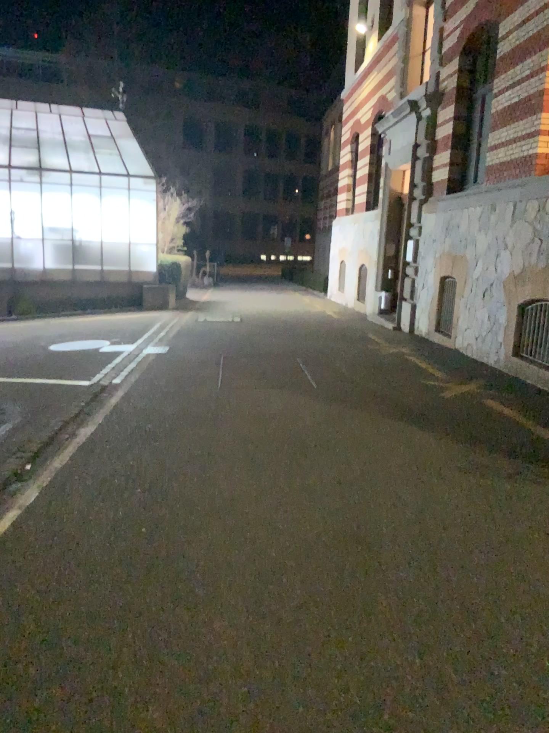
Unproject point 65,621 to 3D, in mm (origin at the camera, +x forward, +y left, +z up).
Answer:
(2502, 849, -1074)

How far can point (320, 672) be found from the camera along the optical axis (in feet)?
7.27

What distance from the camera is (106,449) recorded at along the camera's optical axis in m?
4.68

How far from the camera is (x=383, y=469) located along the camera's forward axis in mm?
4328

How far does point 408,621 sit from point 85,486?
2.30m

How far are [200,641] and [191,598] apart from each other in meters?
0.31

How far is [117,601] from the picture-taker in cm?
265

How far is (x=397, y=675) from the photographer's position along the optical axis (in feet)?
7.24

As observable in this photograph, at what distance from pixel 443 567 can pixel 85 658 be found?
1691mm

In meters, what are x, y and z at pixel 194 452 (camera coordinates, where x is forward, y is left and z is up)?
(4.64, 0.60, -0.71)

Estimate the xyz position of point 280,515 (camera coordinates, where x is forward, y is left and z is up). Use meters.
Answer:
(3.57, -0.04, -0.91)

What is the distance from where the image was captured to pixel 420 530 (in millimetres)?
3404

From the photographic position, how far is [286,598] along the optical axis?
2.69 meters

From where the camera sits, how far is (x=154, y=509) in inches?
143

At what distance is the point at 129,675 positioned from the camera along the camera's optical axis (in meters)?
2.19

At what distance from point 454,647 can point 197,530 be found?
1.51m
